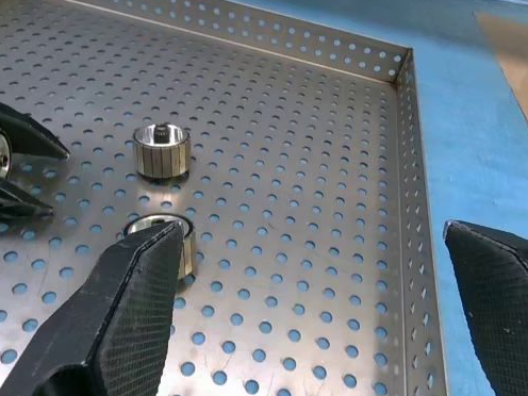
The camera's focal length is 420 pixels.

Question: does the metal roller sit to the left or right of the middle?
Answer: Left

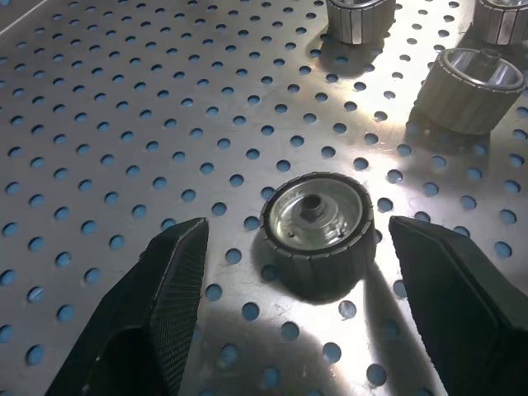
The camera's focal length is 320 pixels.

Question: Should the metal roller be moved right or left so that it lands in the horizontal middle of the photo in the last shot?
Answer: Left

